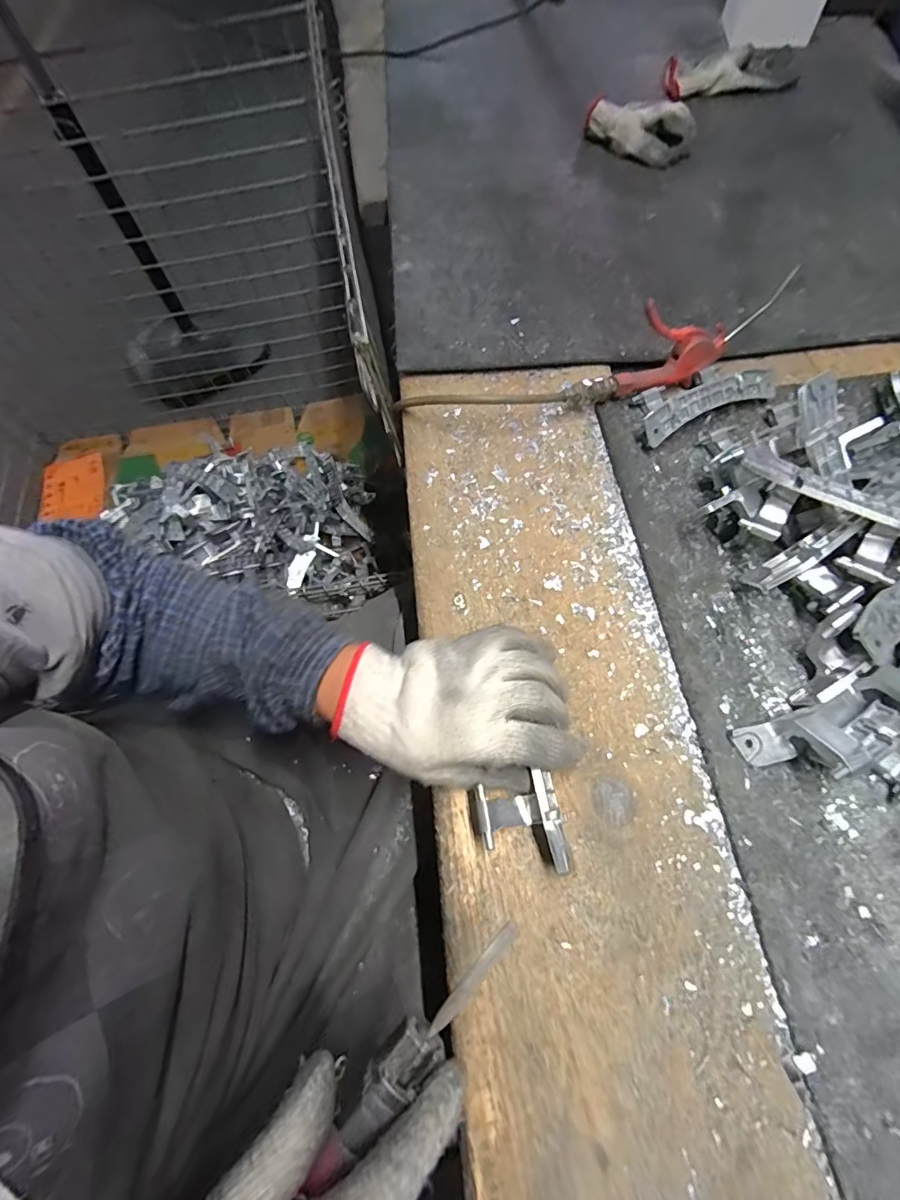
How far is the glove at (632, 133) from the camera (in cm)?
71.8
